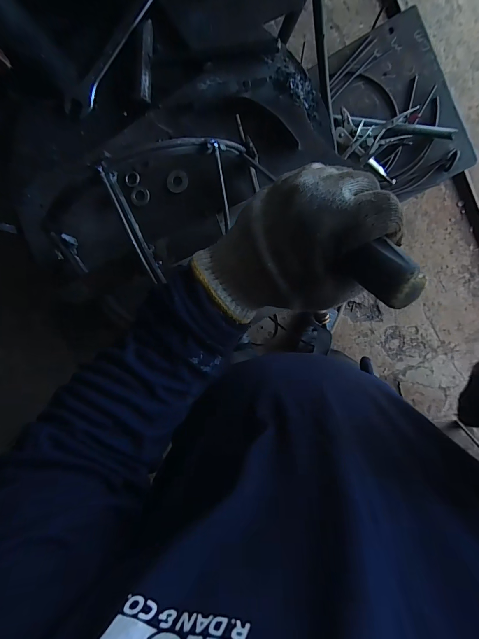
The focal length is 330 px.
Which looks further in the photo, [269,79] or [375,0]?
[375,0]

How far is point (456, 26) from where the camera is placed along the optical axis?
1.12 meters

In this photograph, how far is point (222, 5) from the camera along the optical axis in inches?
16.24

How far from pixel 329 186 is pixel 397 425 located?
0.618ft

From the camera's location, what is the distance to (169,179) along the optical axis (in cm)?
40.2

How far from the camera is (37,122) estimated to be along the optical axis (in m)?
0.44

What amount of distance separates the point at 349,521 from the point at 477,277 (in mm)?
1278

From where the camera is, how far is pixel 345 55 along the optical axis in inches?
25.11

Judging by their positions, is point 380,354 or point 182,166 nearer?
point 182,166

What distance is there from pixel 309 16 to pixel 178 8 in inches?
39.91

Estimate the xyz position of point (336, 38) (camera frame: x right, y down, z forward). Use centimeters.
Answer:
(34.1, -98.3, 114.0)

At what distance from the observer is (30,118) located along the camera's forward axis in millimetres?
444

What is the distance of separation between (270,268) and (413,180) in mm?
605

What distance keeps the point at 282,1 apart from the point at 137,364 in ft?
1.66

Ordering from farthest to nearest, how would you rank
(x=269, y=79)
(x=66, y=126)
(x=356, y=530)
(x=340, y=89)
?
(x=340, y=89), (x=66, y=126), (x=269, y=79), (x=356, y=530)

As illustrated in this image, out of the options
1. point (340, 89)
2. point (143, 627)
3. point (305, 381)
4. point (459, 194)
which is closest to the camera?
point (143, 627)

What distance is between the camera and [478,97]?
3.668ft

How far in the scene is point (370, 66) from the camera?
645 millimetres

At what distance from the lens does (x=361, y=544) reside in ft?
0.54

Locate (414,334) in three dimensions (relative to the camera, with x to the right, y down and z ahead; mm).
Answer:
(642, 54, 1197)

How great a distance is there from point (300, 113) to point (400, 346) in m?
1.04

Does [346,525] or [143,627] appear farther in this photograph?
[346,525]

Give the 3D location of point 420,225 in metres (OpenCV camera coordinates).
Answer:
(0.649, -0.335, 1.166)
